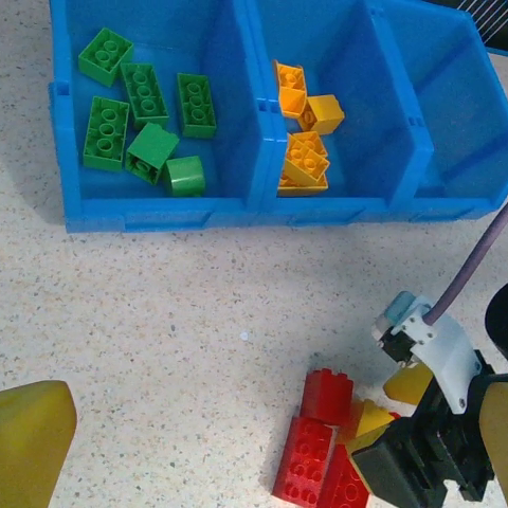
Q: Which side of the green brick at (198, 119), right or left from the camera's view, can a gripper come in from sideways with no risk of bumping the block at (102, 58)?
A: Right
Q: A vertical line sweeps across the photo from right to left. Which does it reach last, the block at (102, 58) or the green brick at (198, 119)?
A: The block
